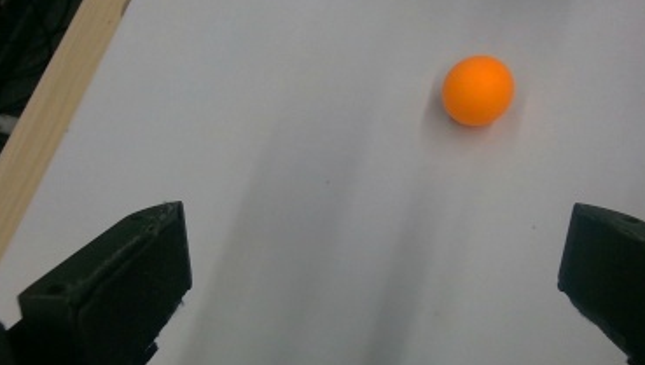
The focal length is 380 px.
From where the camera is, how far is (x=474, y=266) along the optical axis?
21.2 cm

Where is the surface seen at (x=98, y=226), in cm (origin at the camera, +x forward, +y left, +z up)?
(29.8, 17.1, -3.4)

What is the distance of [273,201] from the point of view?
26.1cm

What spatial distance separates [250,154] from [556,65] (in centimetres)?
21.2

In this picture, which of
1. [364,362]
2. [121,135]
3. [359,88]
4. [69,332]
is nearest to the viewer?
[69,332]

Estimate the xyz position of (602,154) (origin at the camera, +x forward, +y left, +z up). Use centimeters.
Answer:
(21.0, -16.2, 1.6)

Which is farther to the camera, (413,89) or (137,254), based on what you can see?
(413,89)

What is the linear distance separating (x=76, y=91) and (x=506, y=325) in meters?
0.417

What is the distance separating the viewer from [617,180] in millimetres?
204

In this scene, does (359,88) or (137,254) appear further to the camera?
(359,88)

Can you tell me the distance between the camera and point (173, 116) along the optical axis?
0.310 meters

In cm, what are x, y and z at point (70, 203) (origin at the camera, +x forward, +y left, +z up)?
(31.2, 20.1, -1.7)

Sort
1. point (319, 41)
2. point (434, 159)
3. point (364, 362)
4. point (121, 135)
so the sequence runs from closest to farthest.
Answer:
point (364, 362), point (434, 159), point (319, 41), point (121, 135)

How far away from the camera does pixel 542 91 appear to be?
0.758 ft

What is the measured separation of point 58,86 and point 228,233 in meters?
0.268

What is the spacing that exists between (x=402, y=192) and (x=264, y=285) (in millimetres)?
106

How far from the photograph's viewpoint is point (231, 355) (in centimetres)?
23.7

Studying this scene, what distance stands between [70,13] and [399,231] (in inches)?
70.36

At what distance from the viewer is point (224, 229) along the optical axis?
0.871ft

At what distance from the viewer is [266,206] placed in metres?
0.262

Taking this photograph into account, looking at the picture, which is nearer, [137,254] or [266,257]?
[137,254]

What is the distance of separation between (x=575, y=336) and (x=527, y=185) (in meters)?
0.084

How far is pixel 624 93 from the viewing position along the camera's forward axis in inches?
8.52
